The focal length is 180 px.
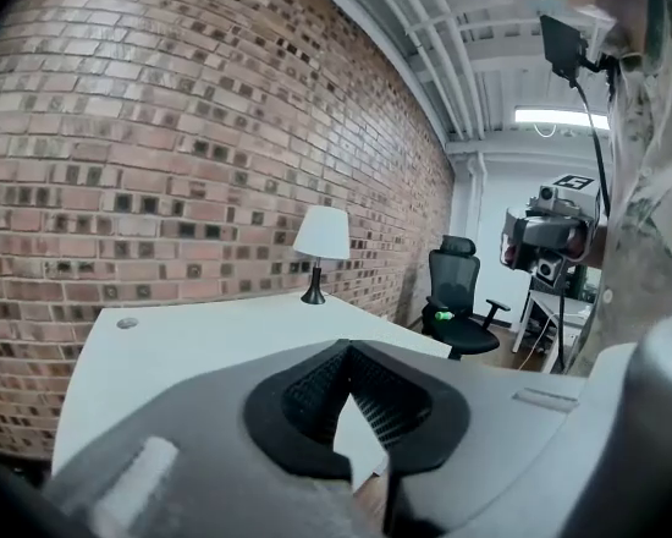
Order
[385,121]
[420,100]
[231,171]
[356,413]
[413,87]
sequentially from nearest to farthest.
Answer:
[356,413] < [231,171] < [385,121] < [413,87] < [420,100]

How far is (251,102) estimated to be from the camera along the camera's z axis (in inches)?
17.02

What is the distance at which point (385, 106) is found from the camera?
892mm

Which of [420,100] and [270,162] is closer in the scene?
[270,162]

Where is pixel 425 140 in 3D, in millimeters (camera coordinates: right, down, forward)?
(858, -1229, 1406)

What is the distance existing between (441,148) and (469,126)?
0.440 meters

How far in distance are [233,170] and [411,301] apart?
190.4cm

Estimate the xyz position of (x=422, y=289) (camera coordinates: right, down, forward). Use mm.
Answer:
(1031, 255, 2090)

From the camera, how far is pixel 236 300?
1.943 ft

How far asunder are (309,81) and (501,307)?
176.8 cm

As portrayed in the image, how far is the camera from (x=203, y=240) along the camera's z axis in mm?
476

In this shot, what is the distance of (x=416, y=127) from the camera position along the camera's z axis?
4.020 ft

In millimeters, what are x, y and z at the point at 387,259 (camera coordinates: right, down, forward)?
(372, -63, 1290)

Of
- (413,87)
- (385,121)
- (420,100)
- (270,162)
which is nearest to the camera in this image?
(270,162)

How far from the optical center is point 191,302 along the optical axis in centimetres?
48.6

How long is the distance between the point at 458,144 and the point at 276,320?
2.763m

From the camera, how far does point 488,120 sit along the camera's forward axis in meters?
1.543

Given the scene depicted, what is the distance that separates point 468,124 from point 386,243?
1.807 m

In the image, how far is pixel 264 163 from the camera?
0.538 meters

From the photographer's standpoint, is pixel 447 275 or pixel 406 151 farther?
pixel 447 275

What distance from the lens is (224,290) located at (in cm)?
55.7

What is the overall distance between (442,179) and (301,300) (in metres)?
2.330
